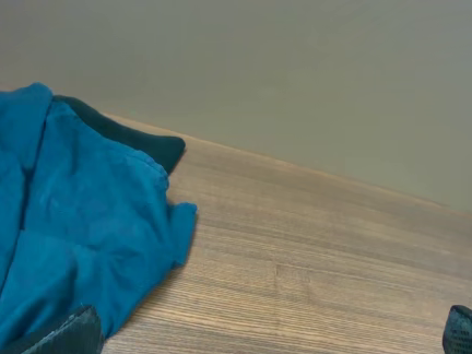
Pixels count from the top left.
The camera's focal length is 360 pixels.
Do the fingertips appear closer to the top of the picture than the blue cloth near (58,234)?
No.
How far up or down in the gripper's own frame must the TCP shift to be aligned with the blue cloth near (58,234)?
Down by 3.6in.
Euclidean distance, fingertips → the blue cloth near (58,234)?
11.2in.
